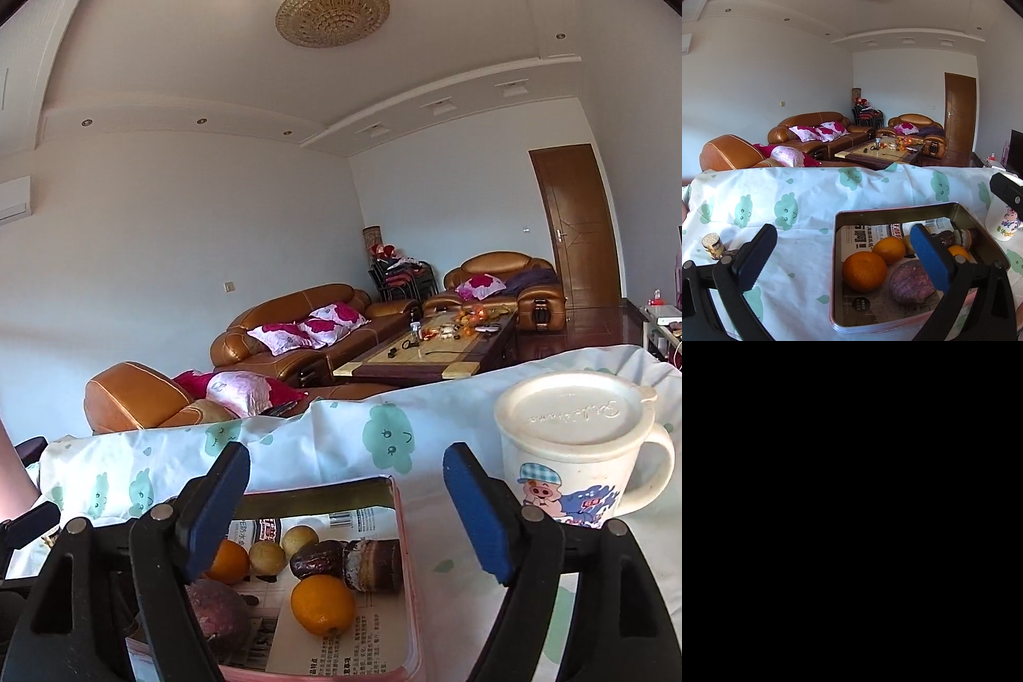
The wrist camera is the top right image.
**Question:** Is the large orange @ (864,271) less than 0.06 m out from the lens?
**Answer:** no

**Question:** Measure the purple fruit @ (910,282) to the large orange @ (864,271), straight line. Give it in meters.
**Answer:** 0.045 m

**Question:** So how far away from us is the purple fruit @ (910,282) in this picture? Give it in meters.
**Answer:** 0.108 m

